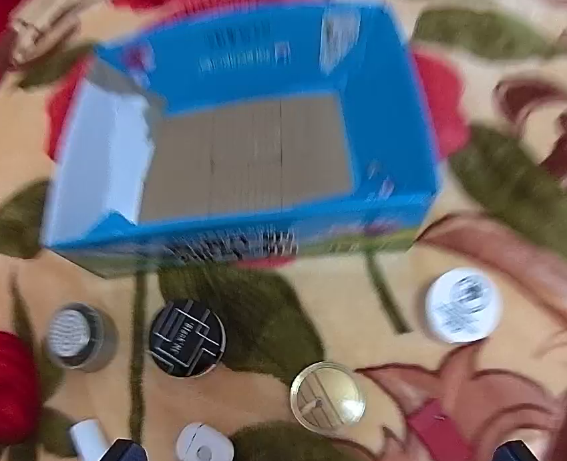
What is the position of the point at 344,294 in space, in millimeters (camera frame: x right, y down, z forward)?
(63, 67, 425)

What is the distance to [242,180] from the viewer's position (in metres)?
0.499

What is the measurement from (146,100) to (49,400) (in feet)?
1.285

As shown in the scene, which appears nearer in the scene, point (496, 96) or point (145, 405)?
point (145, 405)

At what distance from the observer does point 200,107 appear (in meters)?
0.548

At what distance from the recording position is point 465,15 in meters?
0.606

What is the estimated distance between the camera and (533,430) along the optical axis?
33.3cm

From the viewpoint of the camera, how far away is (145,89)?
19.54 inches

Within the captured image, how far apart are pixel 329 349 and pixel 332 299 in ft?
0.172

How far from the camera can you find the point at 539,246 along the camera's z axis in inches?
16.33

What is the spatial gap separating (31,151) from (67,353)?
1.259 ft

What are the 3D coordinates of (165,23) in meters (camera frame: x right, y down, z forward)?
(-0.217, -0.389, 0.667)

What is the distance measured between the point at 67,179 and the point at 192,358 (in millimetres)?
226

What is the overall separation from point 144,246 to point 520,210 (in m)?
0.417

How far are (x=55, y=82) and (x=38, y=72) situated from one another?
0.082 meters

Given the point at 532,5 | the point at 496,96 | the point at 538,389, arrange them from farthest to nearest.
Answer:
the point at 532,5, the point at 496,96, the point at 538,389

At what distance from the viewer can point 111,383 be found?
1.356 feet

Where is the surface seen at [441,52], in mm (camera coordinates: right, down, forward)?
(231, -287, 565)

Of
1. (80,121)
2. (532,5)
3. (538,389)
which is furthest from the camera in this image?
(532,5)

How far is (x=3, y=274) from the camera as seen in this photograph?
0.495m

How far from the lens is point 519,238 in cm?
42.3

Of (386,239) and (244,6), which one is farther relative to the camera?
(244,6)

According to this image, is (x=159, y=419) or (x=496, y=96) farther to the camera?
(x=496, y=96)
